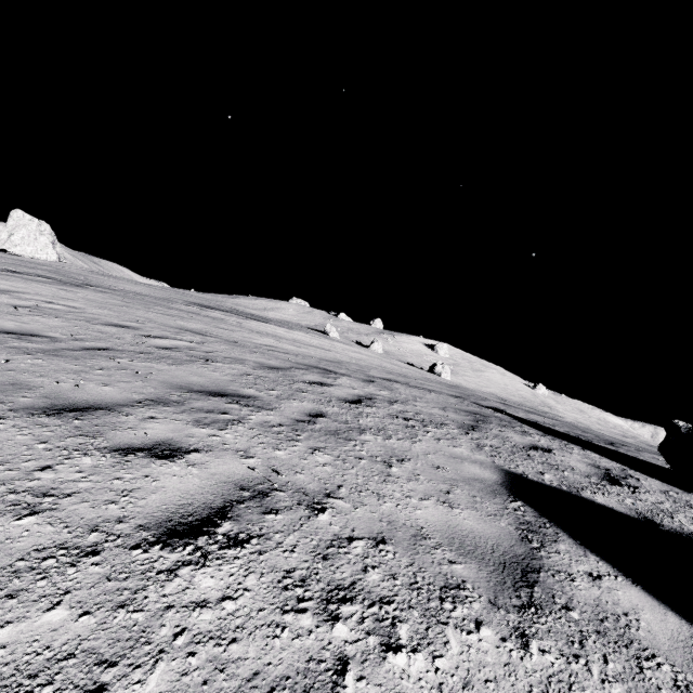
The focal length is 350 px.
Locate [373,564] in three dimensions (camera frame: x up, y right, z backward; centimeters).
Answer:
(-138, 17, -220)

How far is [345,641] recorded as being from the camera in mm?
1676

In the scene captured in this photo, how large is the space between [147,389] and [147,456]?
183 centimetres

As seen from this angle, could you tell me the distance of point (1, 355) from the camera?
4582 mm

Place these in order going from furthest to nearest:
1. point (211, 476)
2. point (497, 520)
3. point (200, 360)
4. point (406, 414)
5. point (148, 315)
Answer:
1. point (148, 315)
2. point (200, 360)
3. point (406, 414)
4. point (497, 520)
5. point (211, 476)

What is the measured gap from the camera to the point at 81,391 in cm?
386

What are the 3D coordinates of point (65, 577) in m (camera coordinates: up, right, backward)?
(-1.13, -1.37, -1.70)

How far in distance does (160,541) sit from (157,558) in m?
0.12

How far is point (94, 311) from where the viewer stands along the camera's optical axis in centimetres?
945

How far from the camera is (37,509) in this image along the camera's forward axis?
206 centimetres

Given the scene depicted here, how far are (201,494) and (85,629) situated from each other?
3.39ft

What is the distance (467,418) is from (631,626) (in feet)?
16.0

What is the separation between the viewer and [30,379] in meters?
3.91

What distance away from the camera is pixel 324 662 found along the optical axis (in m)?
1.56

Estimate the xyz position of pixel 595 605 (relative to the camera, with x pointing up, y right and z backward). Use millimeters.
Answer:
(-1716, 1644, -2293)

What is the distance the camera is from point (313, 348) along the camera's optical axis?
1453 cm

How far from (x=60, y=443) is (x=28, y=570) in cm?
131

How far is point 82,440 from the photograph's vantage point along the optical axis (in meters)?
2.87

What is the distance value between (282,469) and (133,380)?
275 centimetres

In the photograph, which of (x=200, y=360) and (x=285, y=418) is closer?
(x=285, y=418)

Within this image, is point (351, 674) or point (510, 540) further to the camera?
point (510, 540)

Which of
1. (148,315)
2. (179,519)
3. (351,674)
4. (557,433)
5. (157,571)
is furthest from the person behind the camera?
(148,315)
